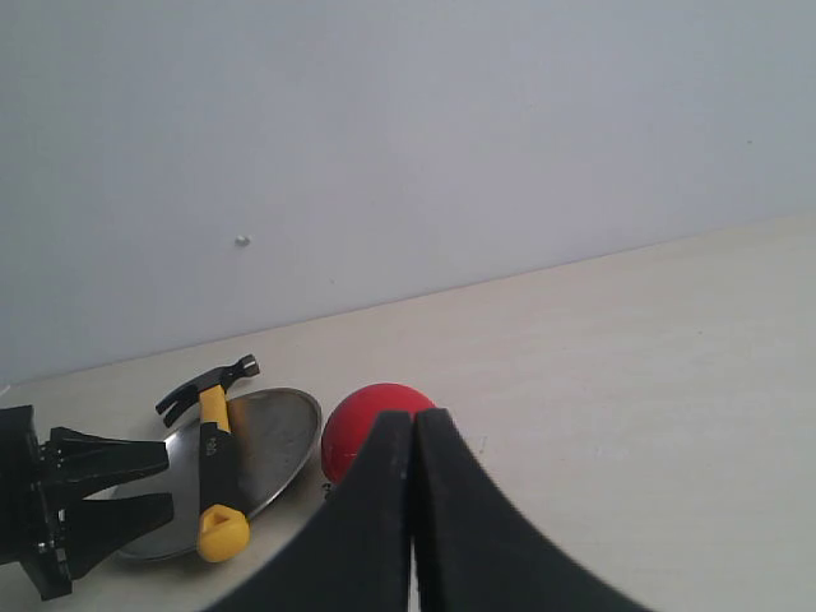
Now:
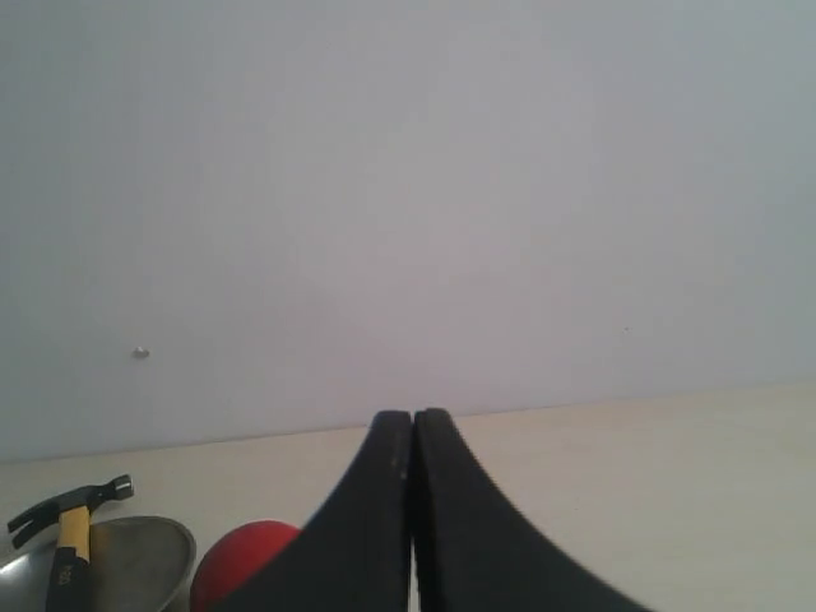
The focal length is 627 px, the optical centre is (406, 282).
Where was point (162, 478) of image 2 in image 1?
[282, 354]
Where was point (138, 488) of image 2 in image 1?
[262, 365]
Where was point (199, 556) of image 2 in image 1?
[324, 419]
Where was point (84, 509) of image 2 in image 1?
[219, 388]
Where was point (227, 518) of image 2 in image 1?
[346, 384]
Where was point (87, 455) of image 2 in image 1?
[214, 341]
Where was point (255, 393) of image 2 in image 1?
[353, 266]
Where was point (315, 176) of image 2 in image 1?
[375, 28]
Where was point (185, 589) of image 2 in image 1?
[318, 449]
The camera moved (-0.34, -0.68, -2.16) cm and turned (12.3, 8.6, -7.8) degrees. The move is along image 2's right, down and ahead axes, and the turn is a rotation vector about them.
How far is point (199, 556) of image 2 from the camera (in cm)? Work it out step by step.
Same point in image 1: (324, 419)
Lens distortion: small
Corrected for the turn = (324, 419) rotated by (-12.3, -8.6, 7.8) degrees = (186, 556)
Parallax in x = 186 - 199 = -13 px
Pixels from centre = 186 - 406 = -220 px
Depth = (focal length * move right - pixels from centre * move ahead) / parallax = (627 * (-0.34) - (-220) * (-2.16)) / (-13) = (-213.18 - 475.2) / (-13) = -688.38 / (-13) = 53.0 cm
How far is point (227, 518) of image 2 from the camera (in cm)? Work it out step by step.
Same point in image 1: (346, 384)
Lens distortion: small
Corrected for the turn = (346, 384) rotated by (-12.3, -8.6, 7.8) degrees = (218, 518)
Parallax in x = 218 - 227 = -9 px, too small to triangulate
Depth by eye: about 58.9 cm
